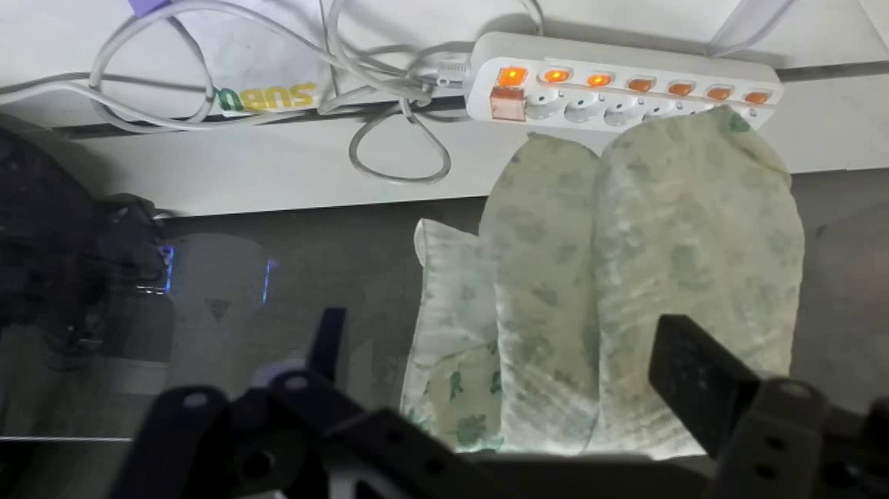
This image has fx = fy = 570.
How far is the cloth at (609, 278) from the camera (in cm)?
26.4
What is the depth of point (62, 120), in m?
0.612
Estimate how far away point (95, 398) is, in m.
0.733
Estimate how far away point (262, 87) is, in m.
0.560
